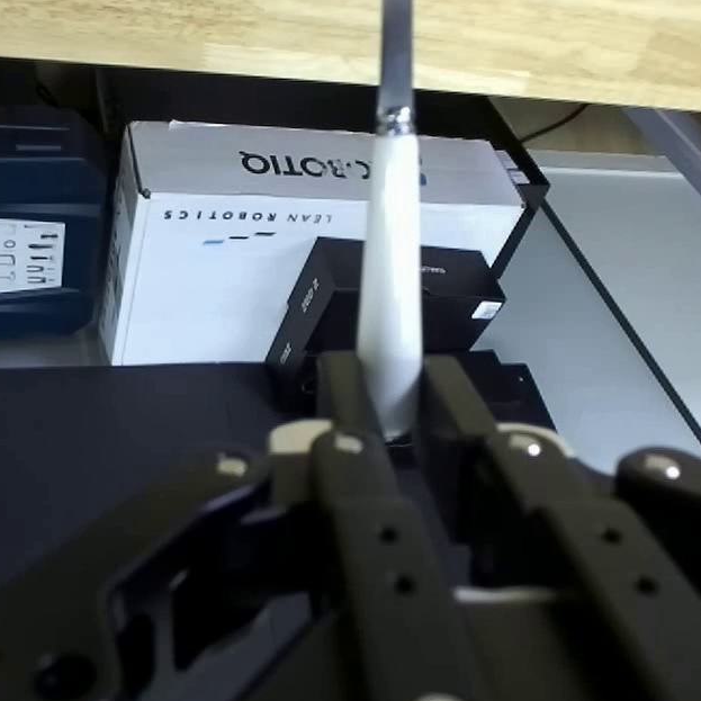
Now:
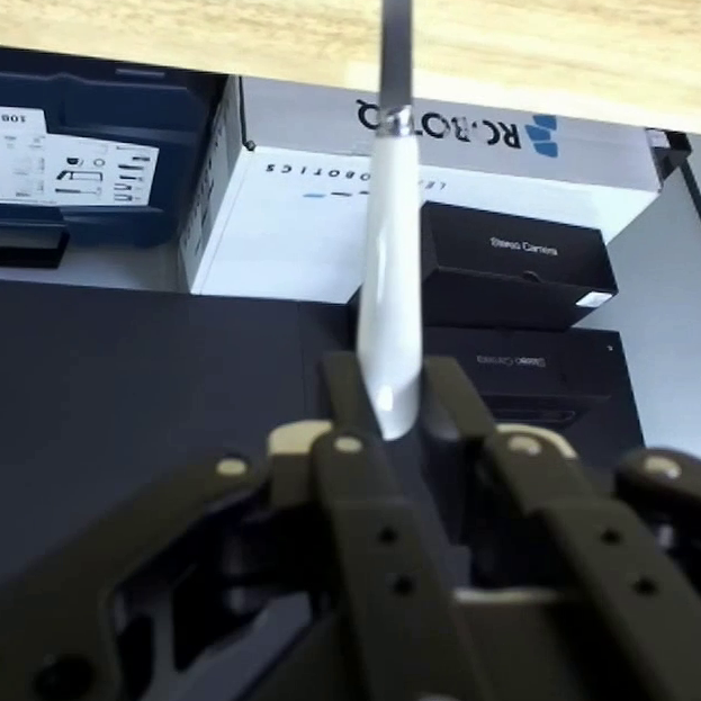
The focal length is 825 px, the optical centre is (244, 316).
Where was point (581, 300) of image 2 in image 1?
[475, 312]
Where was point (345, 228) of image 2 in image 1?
[249, 275]
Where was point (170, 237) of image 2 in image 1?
[88, 321]
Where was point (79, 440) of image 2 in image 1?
[11, 515]
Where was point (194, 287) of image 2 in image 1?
[114, 360]
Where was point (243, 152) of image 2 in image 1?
[140, 201]
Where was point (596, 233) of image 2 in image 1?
[477, 254]
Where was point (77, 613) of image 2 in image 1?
on the gripper
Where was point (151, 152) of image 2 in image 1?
[58, 228]
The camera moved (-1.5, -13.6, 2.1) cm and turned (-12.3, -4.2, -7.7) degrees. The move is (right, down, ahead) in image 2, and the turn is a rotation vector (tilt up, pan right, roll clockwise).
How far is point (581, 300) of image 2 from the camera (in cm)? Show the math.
In image 1: (475, 312)
Lens distortion: small
Without the rotation = (475, 312) rotated by (12.3, 4.2, 7.7) degrees = (558, 167)
Parallax in y = 167 - 300 = -133 px
Pixels from centre = 167 - 316 = -149 px
Depth = (focal length * move down - pixels from centre * move ahead) / parallax = (825 * (-13.6) - (-149) * 2.1) / (-133) = (-11220 - (-312.9)) / (-133) = -10907.1 / (-133) = 82.0 cm
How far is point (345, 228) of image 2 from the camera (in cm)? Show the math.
In image 1: (249, 275)
Lens distortion: small
Without the rotation = (249, 275) rotated by (12.3, 4.2, 7.7) degrees = (329, 98)
Parallax in y = 98 - 228 = -130 px
Pixels from centre = 98 - 316 = -218 px
Depth = (focal length * move down - pixels from centre * move ahead) / parallax = (825 * (-13.6) - (-218) * 2.1) / (-130) = (-11220 - (-457.8)) / (-130) = -10762.2 / (-130) = 82.8 cm
